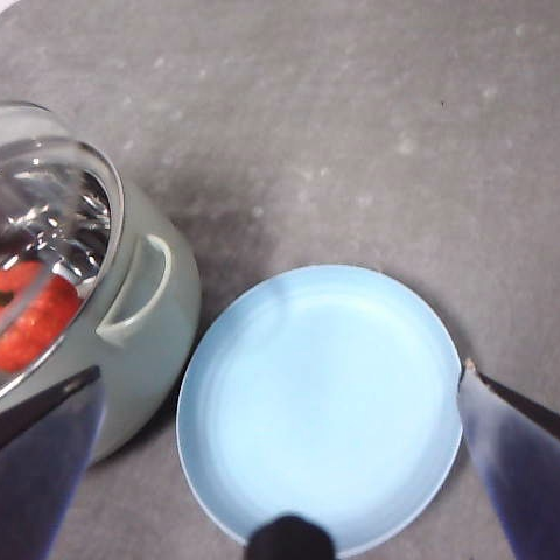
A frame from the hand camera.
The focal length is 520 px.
### Find the gripper displacement, left-right and up-down in the camera view, that aligns it with the blue plate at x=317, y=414. Use centimetres. Answer in a sentence.
To aim the arm at the blue plate, jog it 2.6 centimetres to the right and 15.2 centimetres down.

### So how far away from us is the blue plate in this picture? Use centimetres. Answer in a sentence.
In this image, the depth of the blue plate is roughly 37.2 centimetres.

